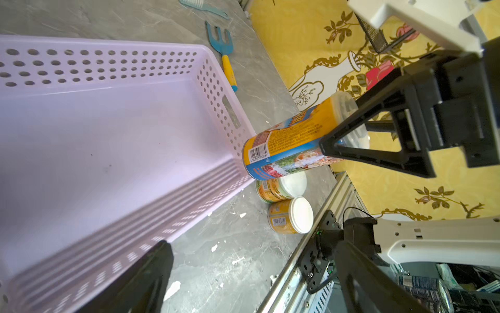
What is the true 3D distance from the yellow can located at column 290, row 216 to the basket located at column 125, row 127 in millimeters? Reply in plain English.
Between the yellow can located at column 290, row 216 and the basket located at column 125, row 127, the distance is 324 mm.
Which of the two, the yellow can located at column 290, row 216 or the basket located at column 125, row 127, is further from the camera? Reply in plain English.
When the yellow can located at column 290, row 216 and the basket located at column 125, row 127 are compared by camera distance, the farther is the yellow can.
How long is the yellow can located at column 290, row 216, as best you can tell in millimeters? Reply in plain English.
Judging from the image, the yellow can located at column 290, row 216 is about 94 mm long.
